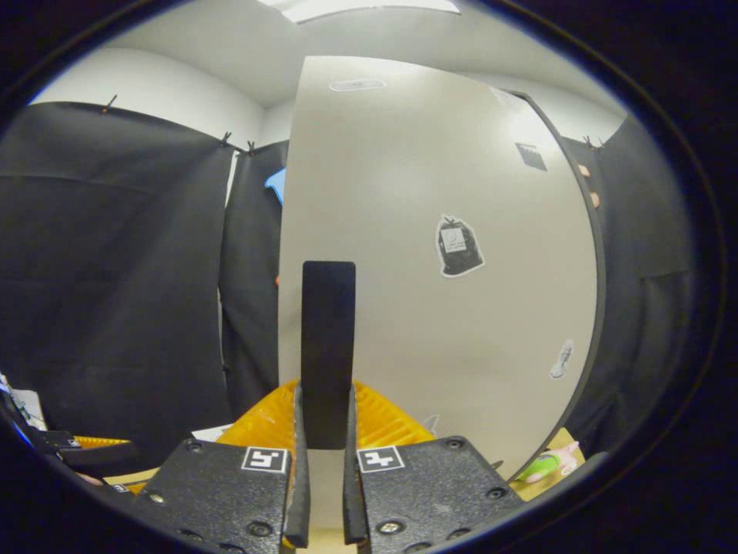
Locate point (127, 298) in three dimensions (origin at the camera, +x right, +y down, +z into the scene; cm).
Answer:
(-81.3, 8.0, 53.9)

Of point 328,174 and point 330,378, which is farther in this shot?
point 328,174

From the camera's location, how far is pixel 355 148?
6.87 inches

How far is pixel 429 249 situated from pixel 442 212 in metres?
0.03

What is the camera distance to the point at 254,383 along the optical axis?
73.6 centimetres

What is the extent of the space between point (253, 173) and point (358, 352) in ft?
3.31

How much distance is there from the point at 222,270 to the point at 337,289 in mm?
844

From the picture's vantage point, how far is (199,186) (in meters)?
0.72

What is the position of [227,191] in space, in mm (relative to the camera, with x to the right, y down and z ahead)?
(-574, -414, 853)

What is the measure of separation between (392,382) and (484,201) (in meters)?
0.16

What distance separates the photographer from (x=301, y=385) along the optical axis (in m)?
0.13

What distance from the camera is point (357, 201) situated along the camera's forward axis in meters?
0.17

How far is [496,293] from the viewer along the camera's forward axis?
0.525 feet

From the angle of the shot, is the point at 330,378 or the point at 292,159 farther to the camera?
the point at 292,159

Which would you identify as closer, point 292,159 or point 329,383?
point 329,383

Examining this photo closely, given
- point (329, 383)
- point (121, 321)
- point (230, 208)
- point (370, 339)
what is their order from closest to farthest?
point (329, 383) → point (370, 339) → point (121, 321) → point (230, 208)

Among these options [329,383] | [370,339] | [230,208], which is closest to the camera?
[329,383]

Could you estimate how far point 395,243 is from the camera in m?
0.17

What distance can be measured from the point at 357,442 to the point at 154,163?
106.5 centimetres

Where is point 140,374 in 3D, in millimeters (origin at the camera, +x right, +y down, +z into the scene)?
(-753, 385, 499)

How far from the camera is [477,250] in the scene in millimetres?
165

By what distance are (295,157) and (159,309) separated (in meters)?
0.78

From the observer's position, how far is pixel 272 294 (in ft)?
2.62
